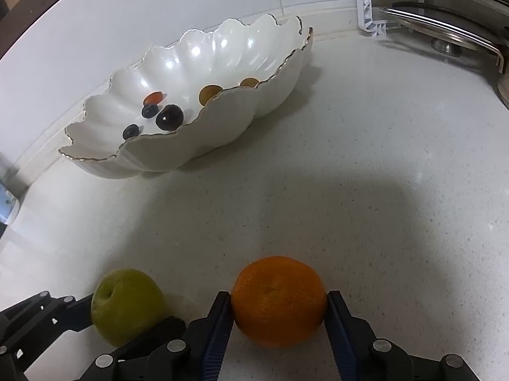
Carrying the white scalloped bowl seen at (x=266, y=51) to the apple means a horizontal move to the left in the frame.
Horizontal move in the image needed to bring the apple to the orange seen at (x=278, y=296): right.
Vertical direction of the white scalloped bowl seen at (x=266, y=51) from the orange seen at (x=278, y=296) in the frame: up
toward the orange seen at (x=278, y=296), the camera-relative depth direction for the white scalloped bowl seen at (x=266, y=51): closer
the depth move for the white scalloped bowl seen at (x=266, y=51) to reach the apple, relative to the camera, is closer
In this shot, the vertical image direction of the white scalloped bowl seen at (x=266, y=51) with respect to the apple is up.
